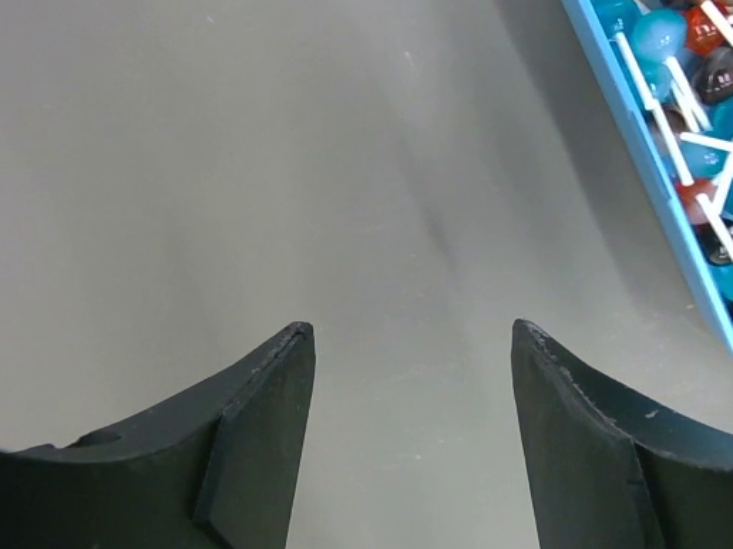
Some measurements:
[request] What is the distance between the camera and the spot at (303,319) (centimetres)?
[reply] 22.7
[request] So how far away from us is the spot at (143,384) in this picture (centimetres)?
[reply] 26.1
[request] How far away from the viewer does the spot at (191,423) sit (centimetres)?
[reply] 8.4
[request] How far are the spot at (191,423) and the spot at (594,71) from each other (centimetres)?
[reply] 15.5
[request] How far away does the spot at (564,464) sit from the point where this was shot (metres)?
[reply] 0.095
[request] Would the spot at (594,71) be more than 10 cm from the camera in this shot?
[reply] yes
